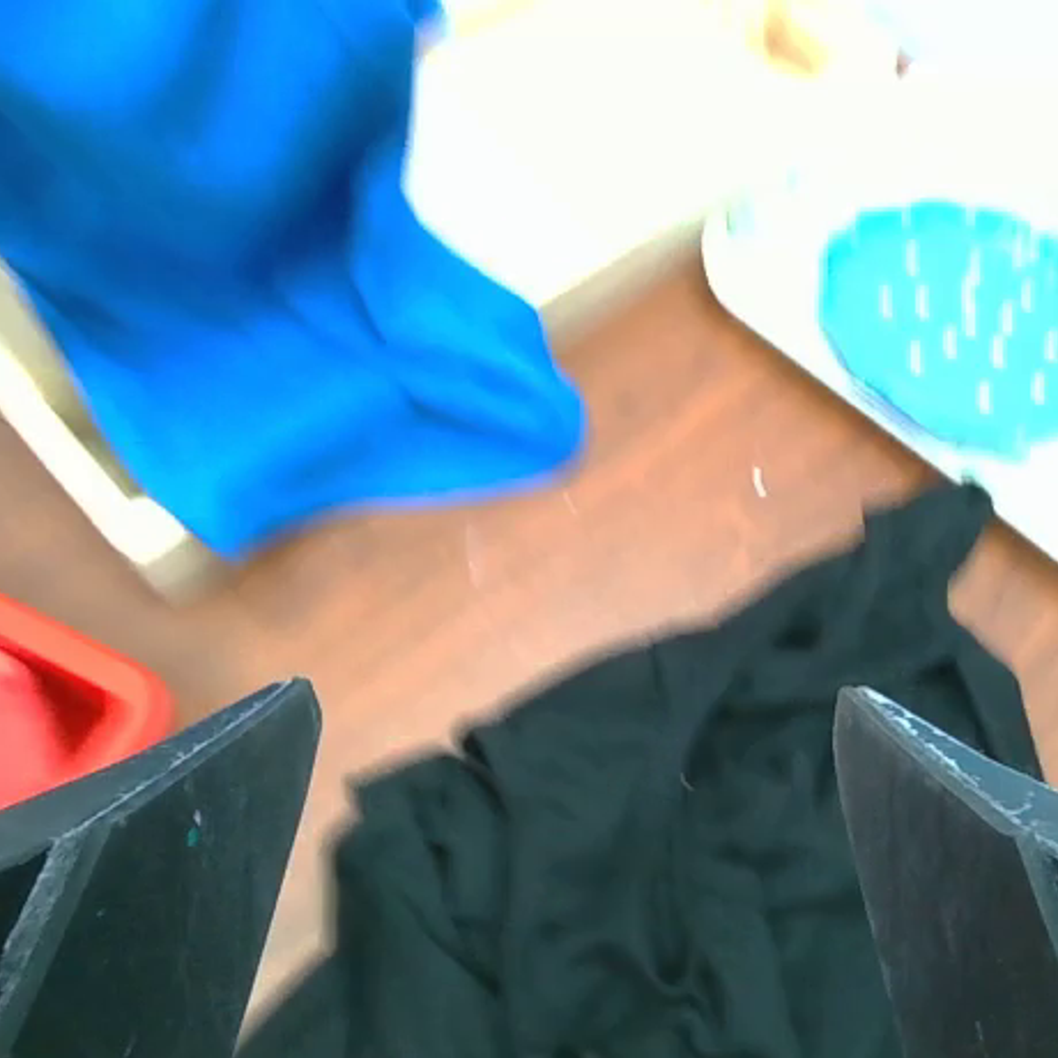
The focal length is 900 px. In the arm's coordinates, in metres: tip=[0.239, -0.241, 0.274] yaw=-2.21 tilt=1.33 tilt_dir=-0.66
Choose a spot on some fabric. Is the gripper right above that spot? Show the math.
Fabric: at (180, 166)
Where the gripper would land: (539, 894)
Error right in the image ≈ -0.147 m
Error up in the image ≈ 0.237 m
Image right, in the arm's axes = (cos(yaw), sin(yaw)) = (cos(-2.21), sin(-2.21)) = (-0.597, -0.803)
Image up, in the arm's axes = (-sin(yaw), cos(yaw)) = (0.803, -0.597)
Move = error right · image right + error up · image up = -0.147 · (-0.597, -0.803) + 0.237 · (0.803, -0.597) = (0.278, -0.023) m
Goal = tip + move = (0.239, -0.241) + (0.278, -0.023) = (0.517, -0.264) m
Distance to move = √(0.278² + (-0.023)²) = 0.279 m
Lined up (within 0.02 m)? 0.279 ≥ 0.02, so no
